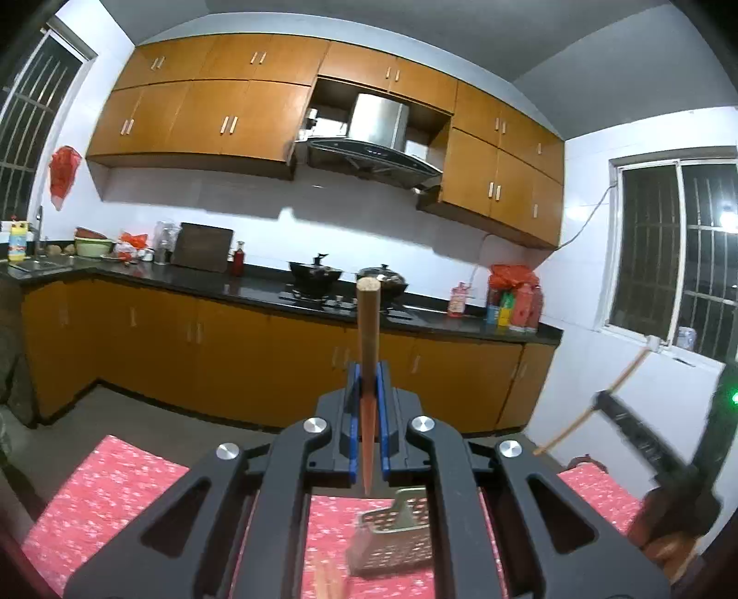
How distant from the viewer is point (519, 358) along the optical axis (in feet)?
5.479

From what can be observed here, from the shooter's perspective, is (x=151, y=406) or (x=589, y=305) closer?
(x=151, y=406)

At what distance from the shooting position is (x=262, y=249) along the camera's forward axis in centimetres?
177.8

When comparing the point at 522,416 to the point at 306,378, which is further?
the point at 522,416

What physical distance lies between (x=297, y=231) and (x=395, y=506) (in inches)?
69.03

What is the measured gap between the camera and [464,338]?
5.085ft

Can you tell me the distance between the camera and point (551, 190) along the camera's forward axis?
176.3cm

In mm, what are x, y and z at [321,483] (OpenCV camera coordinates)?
(-13, 50, 66)

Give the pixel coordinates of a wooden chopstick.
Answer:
(368, 337)

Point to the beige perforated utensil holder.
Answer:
(392,546)

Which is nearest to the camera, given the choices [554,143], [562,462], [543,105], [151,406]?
[151,406]

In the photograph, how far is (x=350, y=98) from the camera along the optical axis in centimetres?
154.1

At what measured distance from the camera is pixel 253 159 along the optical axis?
1354mm

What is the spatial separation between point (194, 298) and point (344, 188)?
120.1 cm

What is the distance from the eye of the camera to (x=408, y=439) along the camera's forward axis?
0.077 m

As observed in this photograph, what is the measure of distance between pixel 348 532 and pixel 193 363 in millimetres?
1269

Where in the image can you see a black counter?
(231, 286)

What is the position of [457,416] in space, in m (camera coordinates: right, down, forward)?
(0.576, 0.743, 1.648)

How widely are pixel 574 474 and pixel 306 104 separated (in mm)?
2033

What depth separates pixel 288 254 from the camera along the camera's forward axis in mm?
1821
